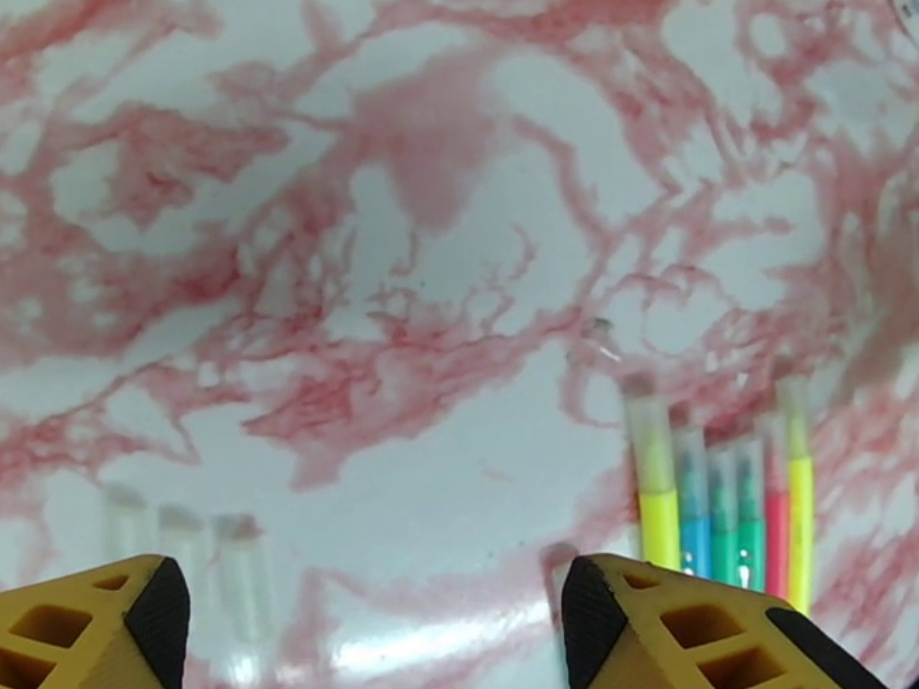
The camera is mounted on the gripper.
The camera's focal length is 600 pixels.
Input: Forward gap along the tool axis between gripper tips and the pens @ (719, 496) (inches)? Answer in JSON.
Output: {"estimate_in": 3.0}
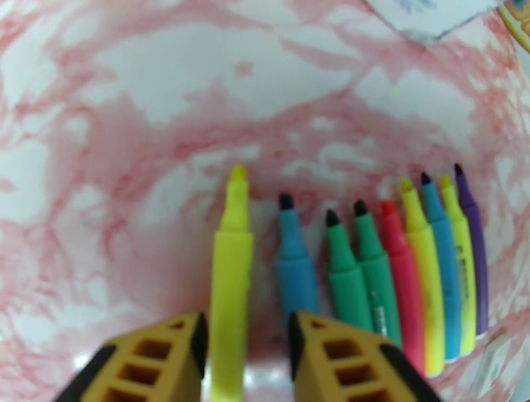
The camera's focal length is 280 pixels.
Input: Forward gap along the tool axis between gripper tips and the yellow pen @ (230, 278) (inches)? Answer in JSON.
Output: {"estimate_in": 0.6}
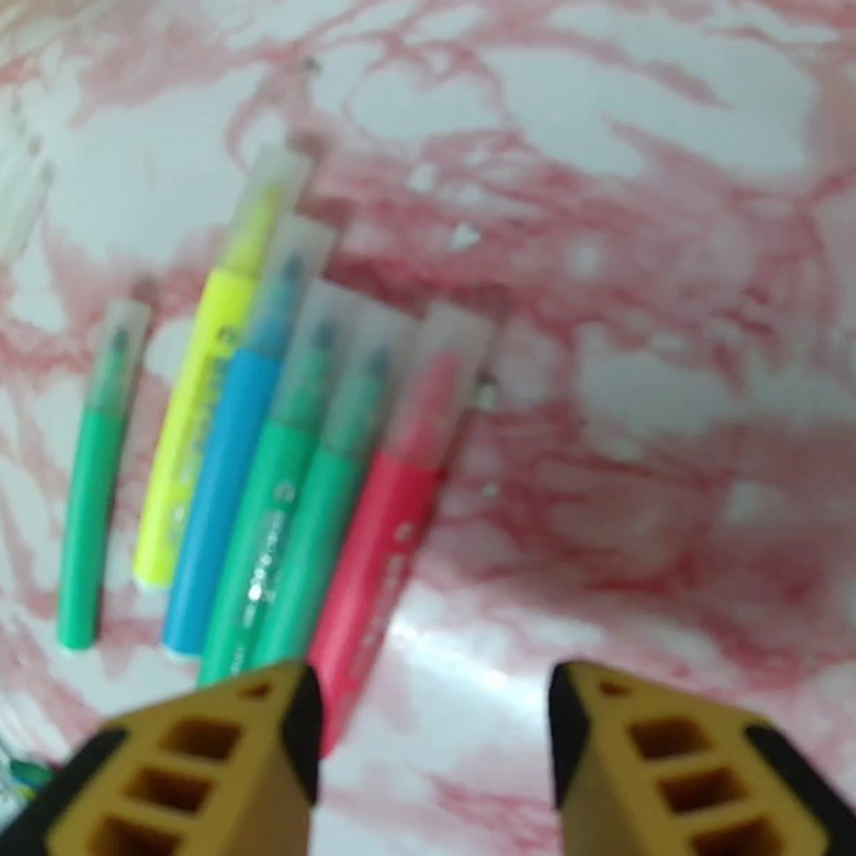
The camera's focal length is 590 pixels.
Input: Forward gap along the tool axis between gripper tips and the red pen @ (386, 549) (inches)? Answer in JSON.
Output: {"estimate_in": 1.8}
